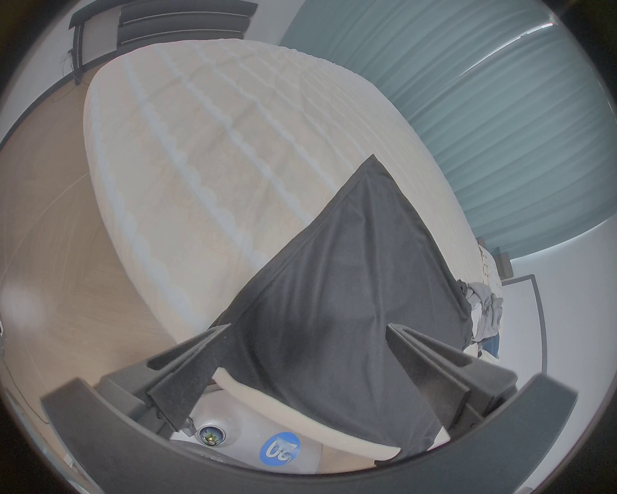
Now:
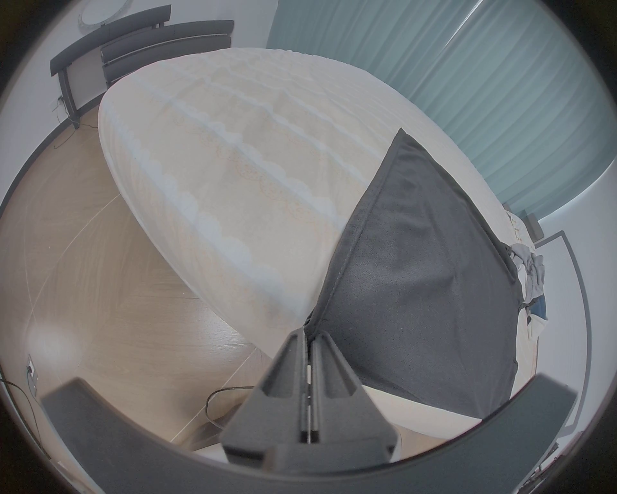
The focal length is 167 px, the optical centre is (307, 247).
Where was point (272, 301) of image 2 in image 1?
[181, 316]
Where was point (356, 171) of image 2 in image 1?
[294, 202]
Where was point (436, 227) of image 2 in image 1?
[370, 267]
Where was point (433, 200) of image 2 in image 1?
[379, 237]
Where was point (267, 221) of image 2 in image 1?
[187, 249]
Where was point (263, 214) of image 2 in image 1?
[184, 242]
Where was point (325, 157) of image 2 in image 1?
[265, 185]
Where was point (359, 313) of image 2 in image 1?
[250, 340]
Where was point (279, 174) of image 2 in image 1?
[210, 202]
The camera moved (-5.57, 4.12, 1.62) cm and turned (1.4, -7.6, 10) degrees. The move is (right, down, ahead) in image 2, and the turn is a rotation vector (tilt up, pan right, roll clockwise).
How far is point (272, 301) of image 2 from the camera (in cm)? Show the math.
Match in image 1: (181, 316)
Lens distortion: too large to triangulate
Depth by eye ≈ 10.9 cm
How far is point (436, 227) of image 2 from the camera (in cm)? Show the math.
Match in image 1: (370, 267)
Lens distortion: too large to triangulate
Depth by eye ≈ 18.9 cm
